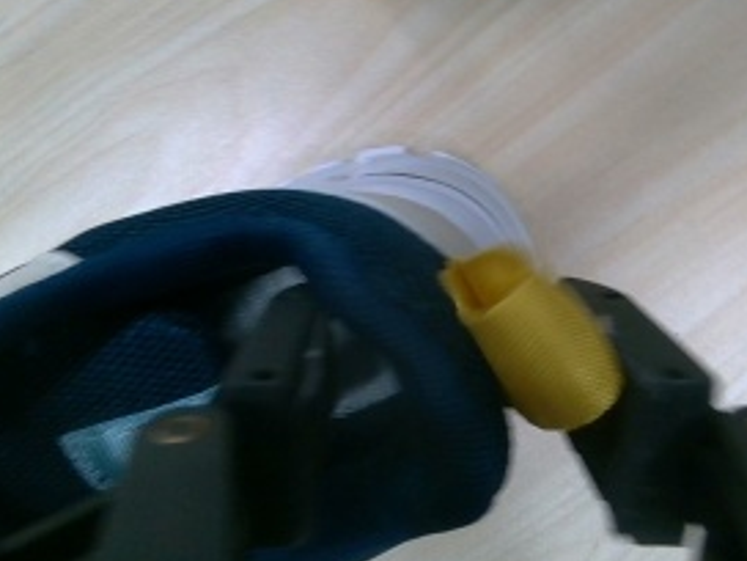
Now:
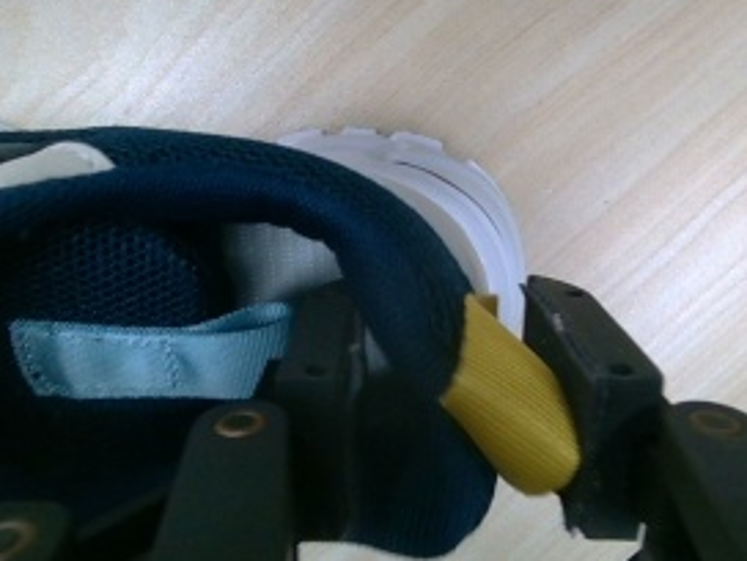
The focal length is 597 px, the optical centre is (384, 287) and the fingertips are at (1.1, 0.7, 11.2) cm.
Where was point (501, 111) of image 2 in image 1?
[578, 243]
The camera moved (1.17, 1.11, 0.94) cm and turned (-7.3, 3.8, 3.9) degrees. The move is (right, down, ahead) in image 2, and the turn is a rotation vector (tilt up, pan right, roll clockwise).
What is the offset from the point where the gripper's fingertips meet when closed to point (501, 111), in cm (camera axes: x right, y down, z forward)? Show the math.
In image 1: (578, 243)
Lens distortion: small
Without the rotation = (578, 243) rotated by (7.3, -3.8, -3.9) degrees = (532, 155)
Parallax in y = 155 - 111 = 44 px
Pixels from centre = 155 - 287 = -132 px
Depth = (focal length × move down - pixels from centre × move ahead) / parallax = (597 × 1.11 - (-132) × 0.94) / 44 = (662.67 - (-124.08)) / 44 = 786.75 / 44 = 17.9 cm
Right of the camera = (x - centre x) × depth / focal length = (501 - 384) × 17.9 / 597 = 3.5 cm
Down from the camera = (y - centre y) × depth / focal length = (111 - 287) × 17.9 / 597 = -5.3 cm
Offset = (right, down, depth) - fingertips = (3.5, -5.3, 17.9) - (1.1, 0.7, 11.2) = (2.4, -6.0, 6.7) cm
If I closed now, would that point be between the fingertips? no
